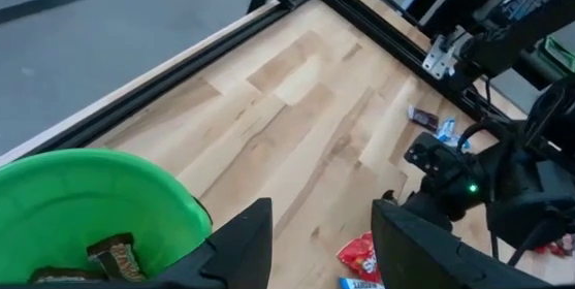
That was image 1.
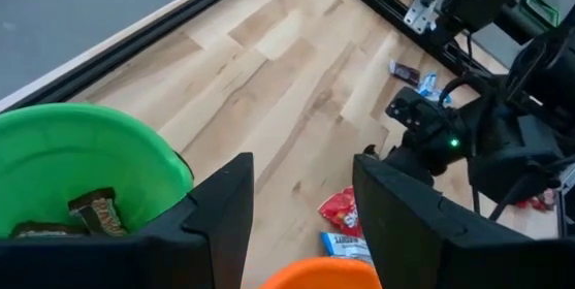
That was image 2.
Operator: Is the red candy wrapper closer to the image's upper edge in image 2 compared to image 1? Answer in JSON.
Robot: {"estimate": "yes"}
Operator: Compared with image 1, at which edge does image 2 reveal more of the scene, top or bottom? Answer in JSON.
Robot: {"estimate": "bottom"}
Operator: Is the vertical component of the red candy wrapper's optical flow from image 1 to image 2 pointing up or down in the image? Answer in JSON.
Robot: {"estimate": "up"}
